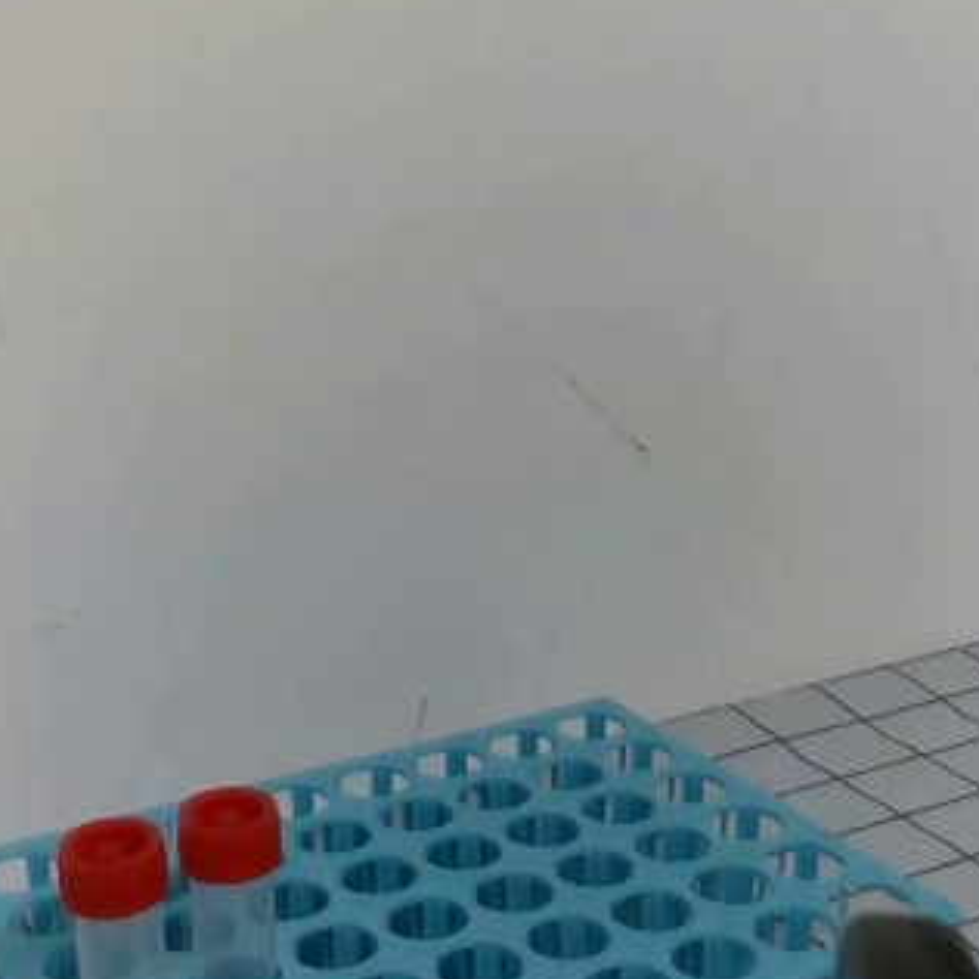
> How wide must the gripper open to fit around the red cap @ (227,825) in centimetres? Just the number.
2.9
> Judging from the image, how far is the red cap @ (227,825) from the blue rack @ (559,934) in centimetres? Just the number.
12.2
